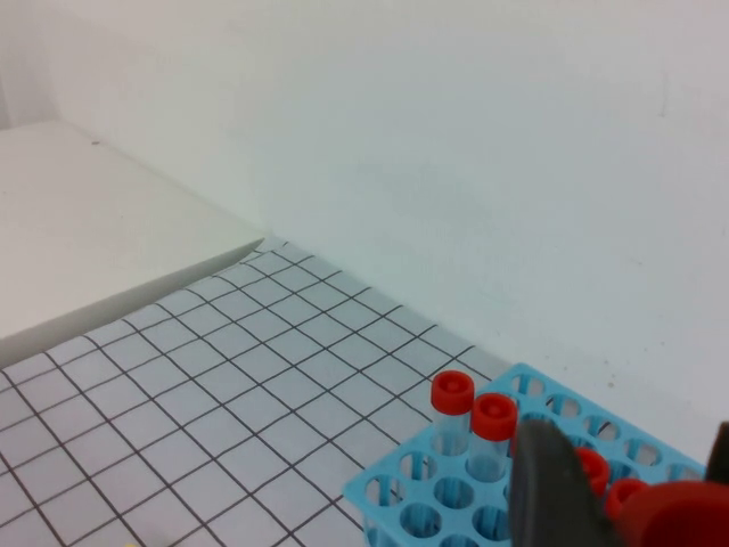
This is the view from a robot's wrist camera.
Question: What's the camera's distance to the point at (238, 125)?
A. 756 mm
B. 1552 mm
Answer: A

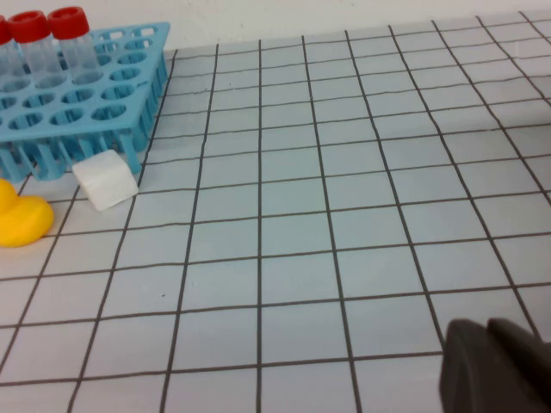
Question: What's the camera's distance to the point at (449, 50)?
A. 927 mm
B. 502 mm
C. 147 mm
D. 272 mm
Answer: B

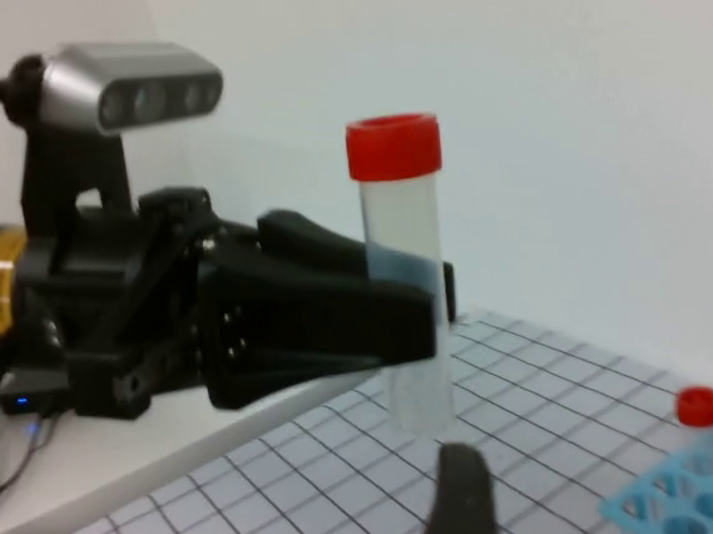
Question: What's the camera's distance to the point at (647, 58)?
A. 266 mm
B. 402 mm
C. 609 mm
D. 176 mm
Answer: C

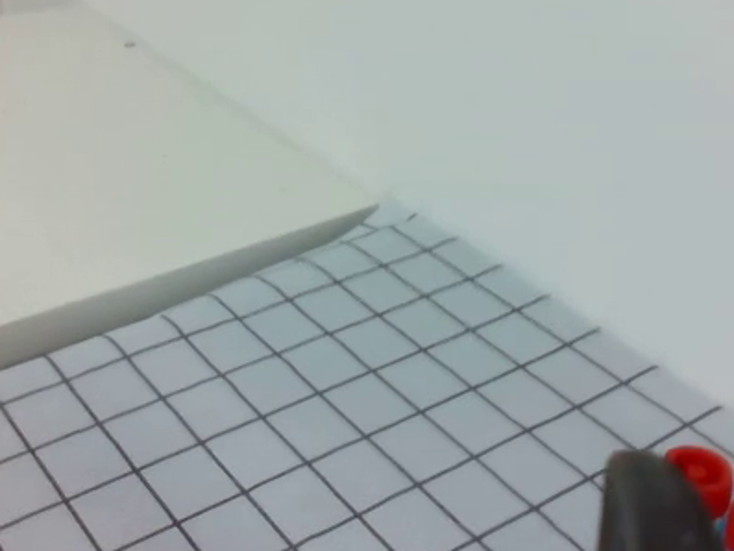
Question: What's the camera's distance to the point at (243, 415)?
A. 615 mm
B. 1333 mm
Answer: A

